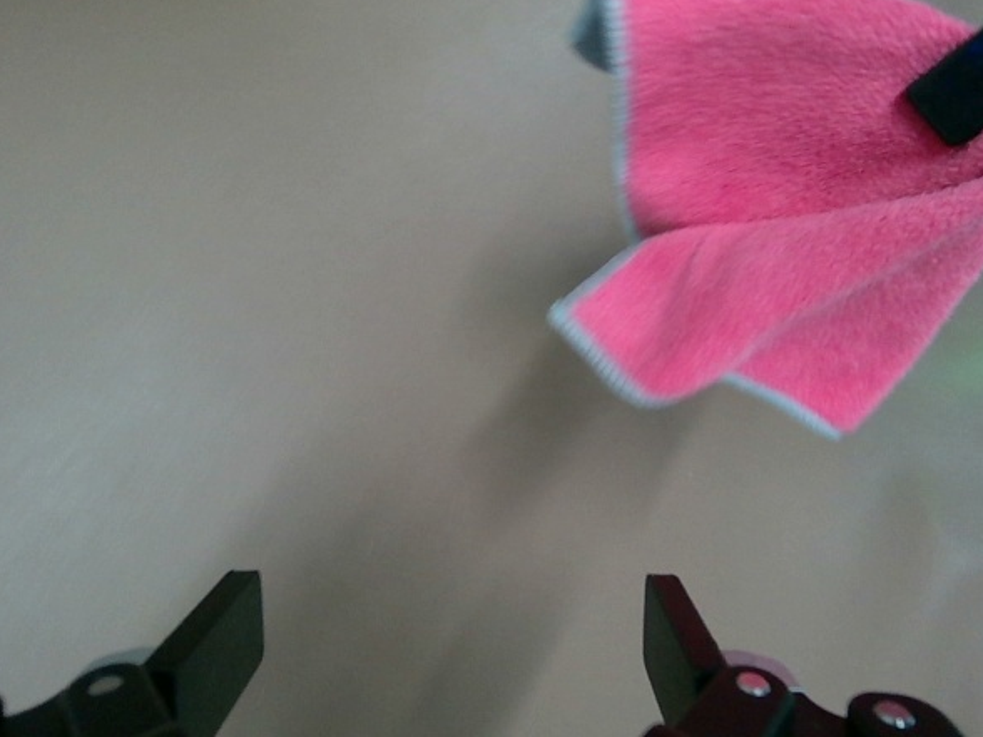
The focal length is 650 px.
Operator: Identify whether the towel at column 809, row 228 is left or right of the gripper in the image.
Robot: Right
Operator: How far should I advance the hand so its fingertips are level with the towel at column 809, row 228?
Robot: 1.2 in
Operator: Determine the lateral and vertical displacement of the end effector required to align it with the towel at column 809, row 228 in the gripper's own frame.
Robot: Right: 4.0 in / up: 3.7 in
